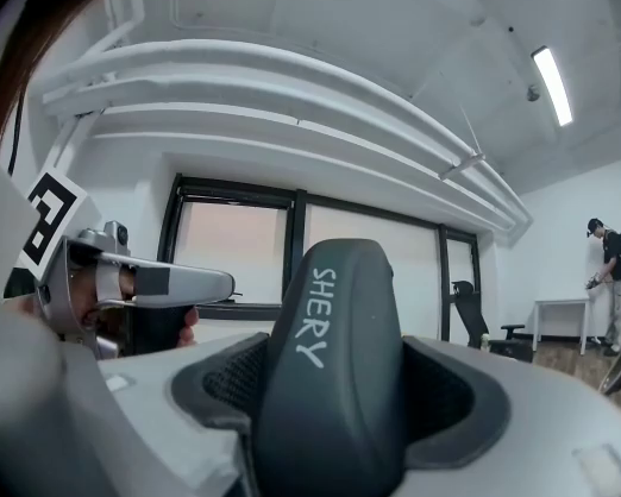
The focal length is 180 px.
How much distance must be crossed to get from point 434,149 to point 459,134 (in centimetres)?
179.7

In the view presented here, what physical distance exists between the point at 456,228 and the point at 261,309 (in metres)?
2.44

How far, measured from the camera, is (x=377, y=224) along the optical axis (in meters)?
1.60

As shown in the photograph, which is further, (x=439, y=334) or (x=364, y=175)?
(x=439, y=334)

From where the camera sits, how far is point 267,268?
1.28 metres

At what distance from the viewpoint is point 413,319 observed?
1.58 m

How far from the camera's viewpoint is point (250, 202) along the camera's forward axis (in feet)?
4.11

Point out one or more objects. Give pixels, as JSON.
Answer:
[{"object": "case", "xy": [331, 384]}]

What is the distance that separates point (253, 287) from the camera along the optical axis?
4.047 ft

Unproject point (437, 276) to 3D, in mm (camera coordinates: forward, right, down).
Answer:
(1763, 1459, 333)

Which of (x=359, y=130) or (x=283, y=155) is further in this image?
(x=283, y=155)

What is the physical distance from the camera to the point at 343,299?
7.9 cm

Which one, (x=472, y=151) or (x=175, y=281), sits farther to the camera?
(x=472, y=151)

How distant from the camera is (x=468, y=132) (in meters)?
1.84

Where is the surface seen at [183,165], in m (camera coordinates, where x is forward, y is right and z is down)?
(1.028, -0.856, -0.540)

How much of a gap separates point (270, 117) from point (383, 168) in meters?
0.92

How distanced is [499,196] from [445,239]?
908mm

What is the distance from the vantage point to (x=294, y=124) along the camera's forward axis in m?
0.97
